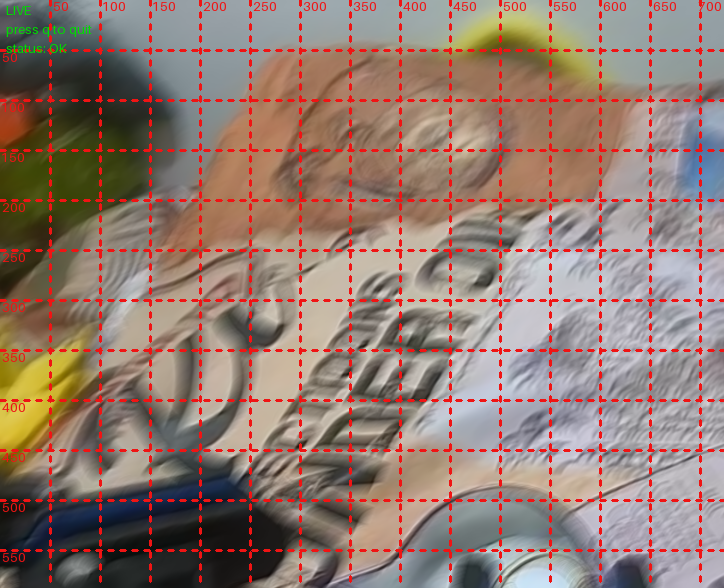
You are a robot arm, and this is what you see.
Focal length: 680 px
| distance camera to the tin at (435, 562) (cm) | 20.6 |
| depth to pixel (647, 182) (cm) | 52.2 |
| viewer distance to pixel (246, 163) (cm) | 66.6 |
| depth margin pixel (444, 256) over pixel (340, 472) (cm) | 10.1 |
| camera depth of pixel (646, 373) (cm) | 27.2 |
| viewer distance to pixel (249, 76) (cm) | 160.1 |
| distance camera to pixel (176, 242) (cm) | 65.5 |
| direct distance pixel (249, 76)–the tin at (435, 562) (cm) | 155.7 |
